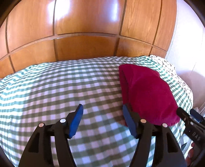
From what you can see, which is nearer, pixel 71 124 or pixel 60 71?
pixel 71 124

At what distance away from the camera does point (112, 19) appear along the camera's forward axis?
0.329 metres

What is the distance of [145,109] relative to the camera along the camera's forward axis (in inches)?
5.53

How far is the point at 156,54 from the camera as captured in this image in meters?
0.620

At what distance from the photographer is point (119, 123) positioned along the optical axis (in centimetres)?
16.8

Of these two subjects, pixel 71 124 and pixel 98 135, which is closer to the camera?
pixel 71 124

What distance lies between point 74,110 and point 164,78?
21.21 inches

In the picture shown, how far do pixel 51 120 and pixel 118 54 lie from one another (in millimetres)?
544

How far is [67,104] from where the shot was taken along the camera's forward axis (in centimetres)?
19.7

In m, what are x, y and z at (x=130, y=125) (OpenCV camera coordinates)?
(0.034, 0.045, 0.077)

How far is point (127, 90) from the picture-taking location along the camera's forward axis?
20.0 centimetres

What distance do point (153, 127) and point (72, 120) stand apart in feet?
0.296

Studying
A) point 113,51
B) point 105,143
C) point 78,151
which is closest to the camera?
point 78,151

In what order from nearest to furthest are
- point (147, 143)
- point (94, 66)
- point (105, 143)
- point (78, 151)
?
1. point (147, 143)
2. point (78, 151)
3. point (105, 143)
4. point (94, 66)

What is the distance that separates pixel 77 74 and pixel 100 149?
0.257 m

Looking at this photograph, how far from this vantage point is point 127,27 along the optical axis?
37.7 cm

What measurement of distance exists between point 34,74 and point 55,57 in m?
0.176

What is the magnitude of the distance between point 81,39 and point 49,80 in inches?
11.24

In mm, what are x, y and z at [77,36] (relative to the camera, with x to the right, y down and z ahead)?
(-129, -273, 359)

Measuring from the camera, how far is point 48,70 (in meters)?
0.295

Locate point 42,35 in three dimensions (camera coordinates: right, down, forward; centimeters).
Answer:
(-31.9, -27.8, 27.0)

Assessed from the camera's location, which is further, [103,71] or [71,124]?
[103,71]

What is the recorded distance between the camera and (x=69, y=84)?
0.250 meters
